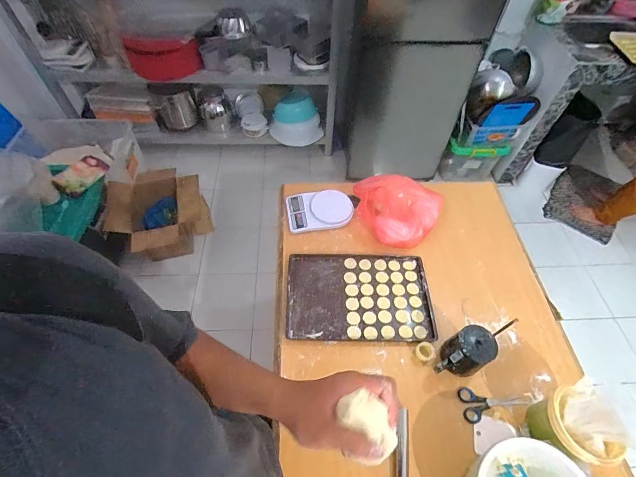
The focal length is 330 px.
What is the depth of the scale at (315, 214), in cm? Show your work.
Edges: (287, 216), (354, 207)
Real size across the line of sight ~ 20.4 cm
Size in pixels = sqrt((354 - 287)**2 + (216 - 207)**2) = 68 px
Depth = focal length * real size / size in pixels = 330 * 20.4 / 68 = 99.0 cm
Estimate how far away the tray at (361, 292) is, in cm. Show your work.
Edges: (286, 298), (431, 300)
Real size across the line of sight ~ 37.7 cm
Size in pixels = sqrt((431 - 286)**2 + (300 - 298)**2) = 145 px
Depth = focal length * real size / size in pixels = 330 * 37.7 / 145 = 85.8 cm
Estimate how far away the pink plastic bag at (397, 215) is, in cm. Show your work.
Edges: (356, 211), (441, 211)
Real size across the line of sight ~ 25.5 cm
Size in pixels = 441 - 356 = 85 px
Depth = focal length * real size / size in pixels = 330 * 25.5 / 85 = 99.0 cm
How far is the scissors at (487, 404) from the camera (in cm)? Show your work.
Edges: (456, 392), (534, 401)
Real size across the line of sight ~ 17.6 cm
Size in pixels = sqrt((534 - 456)**2 + (401 - 392)**2) = 79 px
Depth = focal length * real size / size in pixels = 330 * 17.6 / 79 = 73.5 cm
